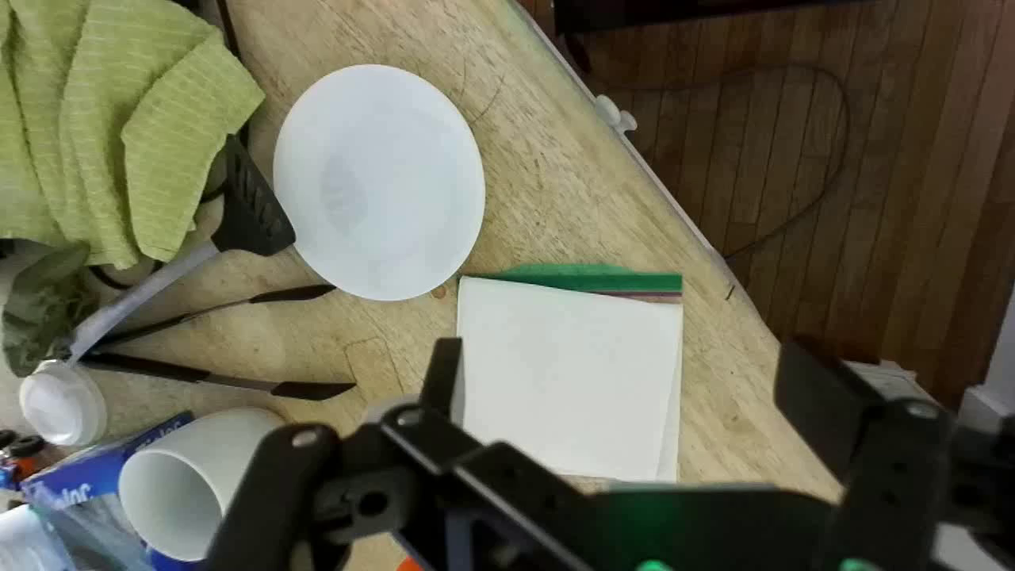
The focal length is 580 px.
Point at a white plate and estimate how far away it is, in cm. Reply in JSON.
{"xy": [379, 182], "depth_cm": 43.9}
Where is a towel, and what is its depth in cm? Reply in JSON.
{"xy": [570, 373], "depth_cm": 43.5}
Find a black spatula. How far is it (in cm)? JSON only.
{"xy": [245, 209], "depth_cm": 46.3}
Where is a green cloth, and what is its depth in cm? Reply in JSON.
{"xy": [118, 118], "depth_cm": 44.4}
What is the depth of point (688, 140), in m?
1.261
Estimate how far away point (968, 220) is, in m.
1.154
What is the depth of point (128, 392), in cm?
56.3
